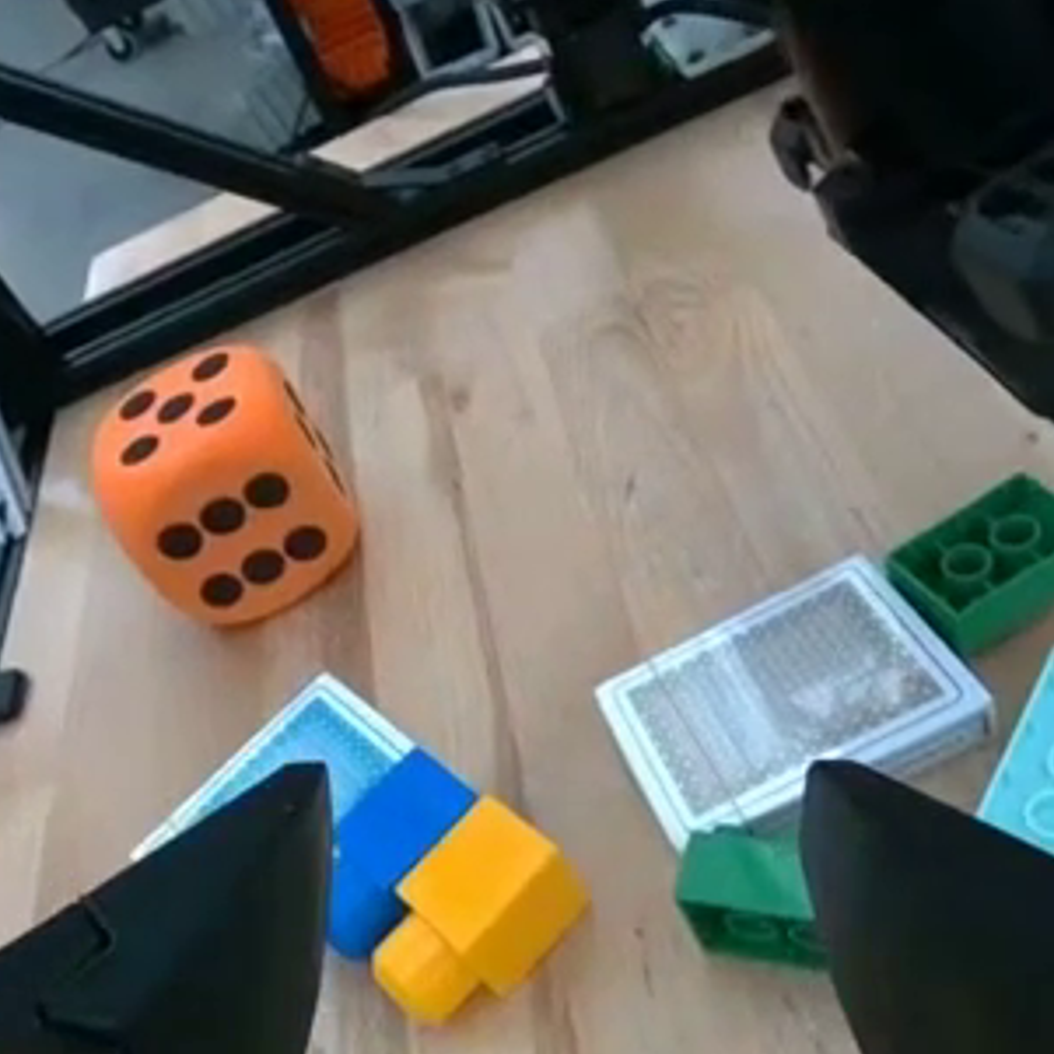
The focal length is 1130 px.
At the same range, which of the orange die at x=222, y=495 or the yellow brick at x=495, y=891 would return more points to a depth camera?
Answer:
the orange die
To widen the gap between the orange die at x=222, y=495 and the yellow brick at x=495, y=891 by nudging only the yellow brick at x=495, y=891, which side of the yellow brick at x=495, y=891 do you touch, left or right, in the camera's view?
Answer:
left
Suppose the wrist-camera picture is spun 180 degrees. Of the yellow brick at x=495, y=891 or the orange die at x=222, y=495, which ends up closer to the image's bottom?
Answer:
the orange die
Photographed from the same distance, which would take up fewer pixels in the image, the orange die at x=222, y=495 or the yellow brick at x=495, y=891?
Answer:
the yellow brick
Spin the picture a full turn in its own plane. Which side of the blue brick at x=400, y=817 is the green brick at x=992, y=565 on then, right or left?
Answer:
right
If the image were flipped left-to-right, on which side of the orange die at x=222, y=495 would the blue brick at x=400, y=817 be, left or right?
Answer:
left
